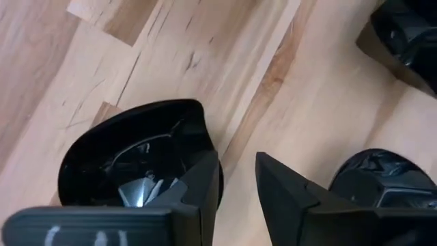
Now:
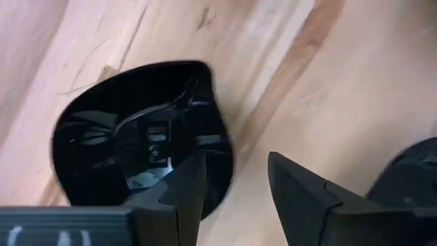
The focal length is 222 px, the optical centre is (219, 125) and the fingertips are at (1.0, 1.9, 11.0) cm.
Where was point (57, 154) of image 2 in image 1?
[63, 182]
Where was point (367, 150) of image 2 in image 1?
[321, 162]
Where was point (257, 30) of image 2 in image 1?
[234, 70]
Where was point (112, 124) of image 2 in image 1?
[114, 153]
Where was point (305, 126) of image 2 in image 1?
[274, 146]
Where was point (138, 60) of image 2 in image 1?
[134, 97]
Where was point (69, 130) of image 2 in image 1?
[77, 163]
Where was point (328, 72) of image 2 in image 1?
[290, 102]
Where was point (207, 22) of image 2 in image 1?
[194, 64]
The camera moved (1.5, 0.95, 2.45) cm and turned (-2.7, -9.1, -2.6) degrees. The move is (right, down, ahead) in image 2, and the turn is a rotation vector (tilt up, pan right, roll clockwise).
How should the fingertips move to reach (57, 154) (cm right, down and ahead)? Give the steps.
Match in image 1: (63, 182)
Lens distortion: small
Corrected for the turn = (63, 182) rotated by (2.7, 9.1, 2.6) degrees = (110, 161)
Disparity in x = 110 - 57 = 53 px
Pixels from centre = 110 - 219 = -109 px
Depth = (focal length * move right - pixels from centre * move ahead) / disparity = (222 * 1.5 - (-109) * 2.45) / 53 = (333 - (-267.05)) / 53 = 600.05 / 53 = 11.3 cm
Right of the camera: about -8.4 cm
Down from the camera: about 1.5 cm
Offset = (right, down, depth) - fingertips = (-8.4, 1.5, 11.3) - (1.0, 1.9, 11.0) = (-9.4, -0.4, 0.3) cm
Between the fingers? no
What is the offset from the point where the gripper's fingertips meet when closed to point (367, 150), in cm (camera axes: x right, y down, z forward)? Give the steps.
Match in image 1: (321, 162)
Lens distortion: small
Corrected for the turn = (321, 162) rotated by (2.7, 9.1, 2.6) degrees = (365, 160)
Disparity in y = 160 - 150 = 10 px
Pixels from centre = 160 - 125 = 35 px
Depth = (focal length * move down - pixels from centre * move ahead) / disparity = (222 * 0.95 - 35 * 2.45) / 10 = (210.9 - 85.75) / 10 = 125.15 / 10 = 12.5 cm
Right of the camera = (x - centre x) * depth / focal length = (367 - 219) * 12.5 / 222 = 8.3 cm
Down from the camera = (y - centre y) * depth / focal length = (150 - 125) * 12.5 / 222 = 1.4 cm
Offset = (right, down, depth) - fingertips = (8.3, 1.4, 12.5) - (1.0, 1.9, 11.0) = (7.3, -0.5, 1.5) cm
Between the fingers? no
